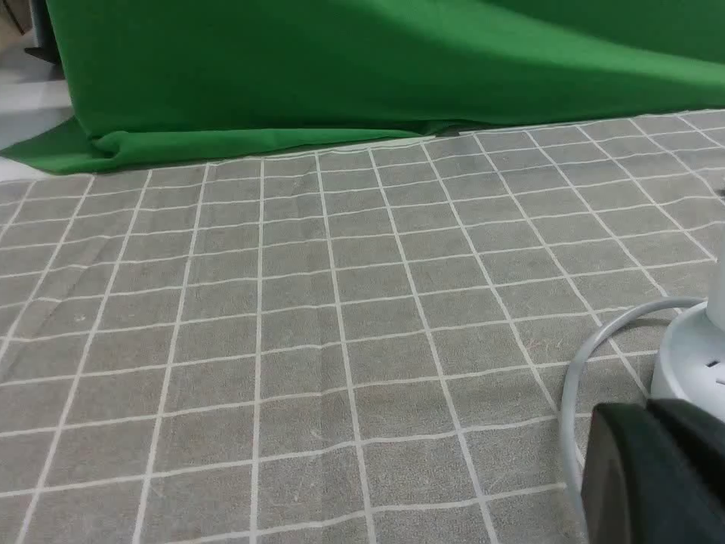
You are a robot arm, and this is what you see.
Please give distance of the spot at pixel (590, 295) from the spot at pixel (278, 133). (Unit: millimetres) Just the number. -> 336
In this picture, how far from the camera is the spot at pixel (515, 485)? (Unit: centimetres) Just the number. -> 29.7
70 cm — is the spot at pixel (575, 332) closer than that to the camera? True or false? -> true
